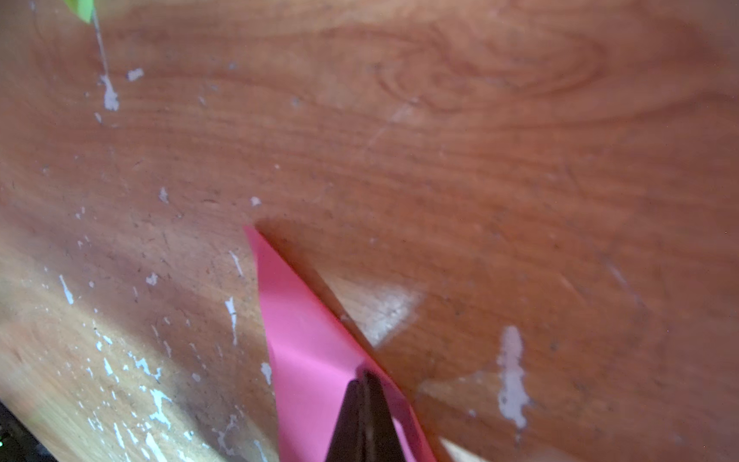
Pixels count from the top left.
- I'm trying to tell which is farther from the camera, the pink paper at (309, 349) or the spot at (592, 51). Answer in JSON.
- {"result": "pink paper at (309, 349)"}
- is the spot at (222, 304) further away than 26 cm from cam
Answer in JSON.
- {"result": false}
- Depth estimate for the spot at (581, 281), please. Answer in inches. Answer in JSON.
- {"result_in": 2.6}
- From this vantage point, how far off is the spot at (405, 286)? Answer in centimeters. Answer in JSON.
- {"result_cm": 8.3}
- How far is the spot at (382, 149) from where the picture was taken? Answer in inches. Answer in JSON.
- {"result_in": 3.0}
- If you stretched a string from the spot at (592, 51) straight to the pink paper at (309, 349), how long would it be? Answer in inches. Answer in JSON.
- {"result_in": 4.2}
